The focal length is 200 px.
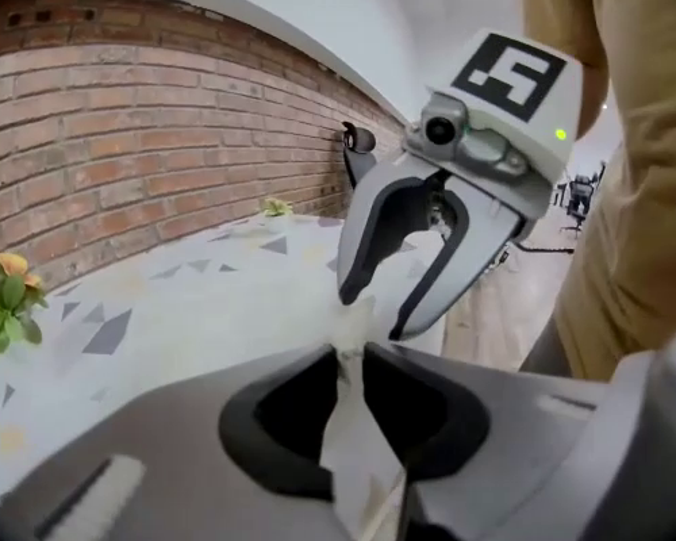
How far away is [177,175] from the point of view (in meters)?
0.424

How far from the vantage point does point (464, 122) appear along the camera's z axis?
0.274ft

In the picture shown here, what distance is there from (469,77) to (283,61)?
3.032 ft

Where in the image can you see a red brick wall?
(108, 134)

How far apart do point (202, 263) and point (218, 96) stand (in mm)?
522

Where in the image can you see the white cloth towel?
(358, 445)

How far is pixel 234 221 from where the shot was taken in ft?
2.044

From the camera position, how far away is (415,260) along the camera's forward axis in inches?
12.75

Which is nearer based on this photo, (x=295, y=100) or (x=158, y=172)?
(x=158, y=172)

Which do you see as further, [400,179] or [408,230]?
[408,230]

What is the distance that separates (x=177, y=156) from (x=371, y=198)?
1.919 feet

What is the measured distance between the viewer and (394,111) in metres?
1.491

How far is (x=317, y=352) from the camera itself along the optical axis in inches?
4.05

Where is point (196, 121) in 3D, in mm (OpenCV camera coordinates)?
(-403, -408, 411)

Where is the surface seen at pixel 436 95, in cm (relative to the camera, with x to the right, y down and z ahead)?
(5.8, -10.1, 8.6)

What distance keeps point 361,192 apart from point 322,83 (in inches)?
43.41

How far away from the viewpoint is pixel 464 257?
9.8 centimetres

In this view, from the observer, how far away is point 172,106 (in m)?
0.338

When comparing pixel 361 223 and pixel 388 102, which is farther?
pixel 388 102
